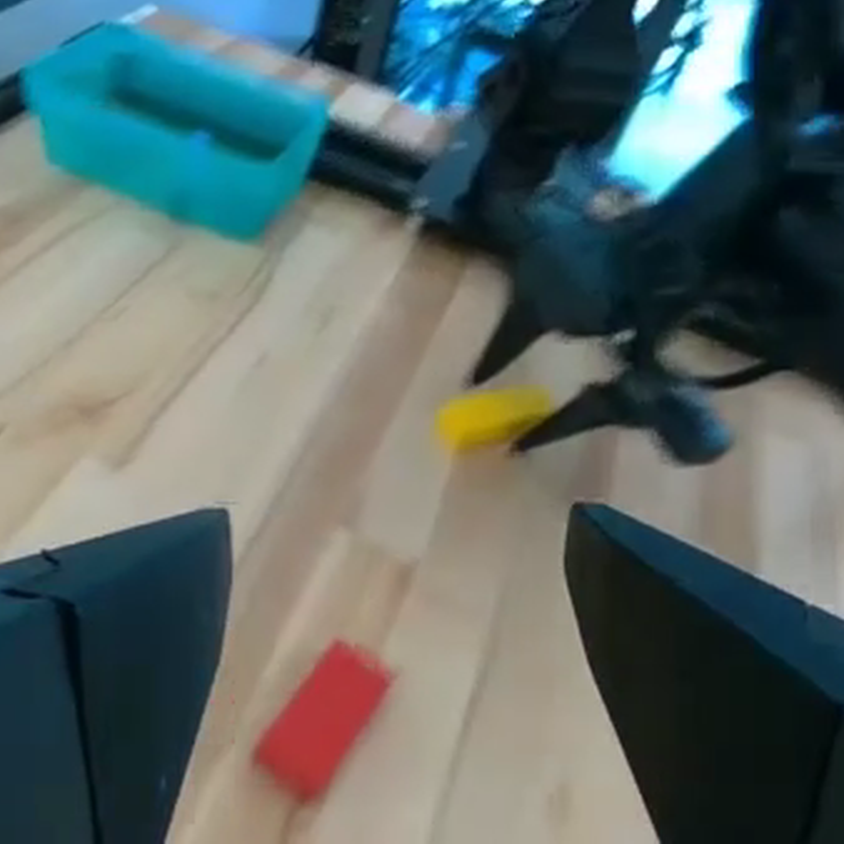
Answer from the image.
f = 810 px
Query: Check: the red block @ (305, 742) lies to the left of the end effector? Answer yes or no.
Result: Yes.
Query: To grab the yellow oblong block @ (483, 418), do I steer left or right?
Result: right
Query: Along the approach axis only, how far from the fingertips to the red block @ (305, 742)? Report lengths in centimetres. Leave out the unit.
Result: 15.9
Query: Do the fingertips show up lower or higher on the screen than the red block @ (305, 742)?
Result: Higher.
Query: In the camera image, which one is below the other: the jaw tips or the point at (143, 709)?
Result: The point at (143, 709).
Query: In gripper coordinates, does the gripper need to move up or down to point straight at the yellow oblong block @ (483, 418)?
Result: down
